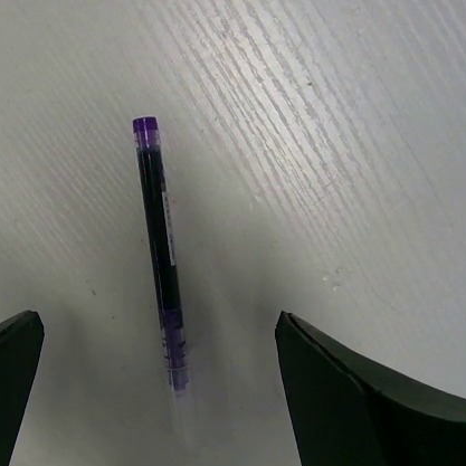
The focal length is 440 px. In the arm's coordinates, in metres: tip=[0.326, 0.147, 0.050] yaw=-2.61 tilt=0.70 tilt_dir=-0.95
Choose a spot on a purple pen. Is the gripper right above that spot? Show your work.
Purple pen: at (160, 268)
Spot straight below the gripper: (168, 299)
Error right in the image ≈ -0.004 m
Error up in the image ≈ 0.014 m
Image right, in the arm's axes = (cos(yaw), sin(yaw)) = (cos(-2.61), sin(-2.61)) = (-0.862, -0.507)
Image up, in the arm's axes = (-sin(yaw), cos(yaw)) = (0.507, -0.862)
Move = error right × image right + error up × image up = -0.004 × (-0.862, -0.507) + 0.014 × (0.507, -0.862) = (0.011, -0.010) m
New position = tip + move = (0.326, 0.147) + (0.011, -0.010) = (0.337, 0.137) m
Length of the move = √(0.011² + (-0.010)²) = 0.015 m
Lined up (within 0.02 m)? 0.015 < 0.02, so yes
